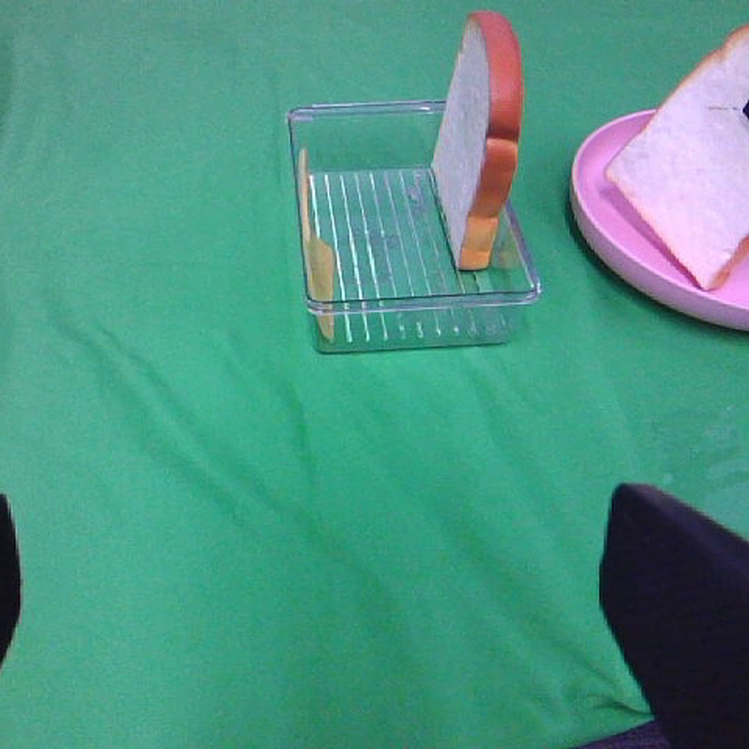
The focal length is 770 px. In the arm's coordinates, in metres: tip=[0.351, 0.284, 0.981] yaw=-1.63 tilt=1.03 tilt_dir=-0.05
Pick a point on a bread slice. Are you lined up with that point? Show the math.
Bread slice: pixel (709, 180)
Spot straight below the gripper: below the image
Error right in the image ≈ 0.248 m
Error up in the image ≈ 0.322 m
Image right, in the arm's axes = (cos(yaw), sin(yaw)) = (cos(-1.63), sin(-1.63)) = (-0.059, -0.998)
Image up, in the arm's axes = (-sin(yaw), cos(yaw)) = (0.998, -0.059)
Move = error right × image right + error up × image up = 0.248 × (-0.059, -0.998) + 0.322 × (0.998, -0.059) = (0.307, -0.267) m
Goal = tip + move = (0.351, 0.284) + (0.307, -0.267) = (0.658, 0.017) m
Length of the move = √(0.307² + (-0.267)²) = 0.407 m
Lined up (within 0.02 m)? 0.407 ≥ 0.02, so no
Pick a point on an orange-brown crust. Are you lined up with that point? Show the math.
Orange-brown crust: pixel (501, 163)
Spot straight below the gripper: below the image
Error right in the image ≈ 0.112 m
Error up in the image ≈ 0.301 m
Image right, in the arm's axes = (cos(yaw), sin(yaw)) = (cos(-1.63), sin(-1.63)) = (-0.059, -0.998)
Image up, in the arm's axes = (-sin(yaw), cos(yaw)) = (0.998, -0.059)
Move = error right × image right + error up × image up = 0.112 × (-0.059, -0.998) + 0.301 × (0.998, -0.059) = (0.294, -0.130) m
Goal = tip + move = (0.351, 0.284) + (0.294, -0.130) = (0.645, 0.154) m
Length of the move = √(0.294² + (-0.130)²) = 0.321 m
Lined up (within 0.02 m)? 0.321 ≥ 0.02, so no
